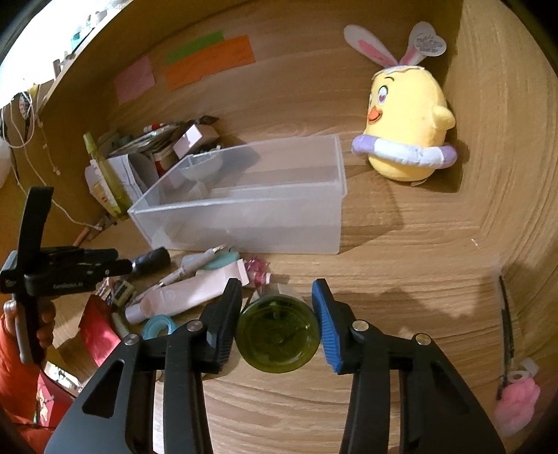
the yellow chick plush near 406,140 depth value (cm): 20.9
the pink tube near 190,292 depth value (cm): 19.1
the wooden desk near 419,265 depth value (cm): 17.7
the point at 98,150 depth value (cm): 31.1
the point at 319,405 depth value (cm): 11.2
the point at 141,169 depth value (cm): 35.2
